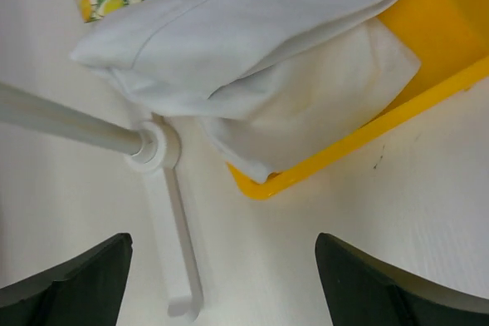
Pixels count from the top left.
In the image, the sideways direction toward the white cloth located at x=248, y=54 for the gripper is right.
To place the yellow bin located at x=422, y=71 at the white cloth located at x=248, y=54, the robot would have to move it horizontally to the left in the image.
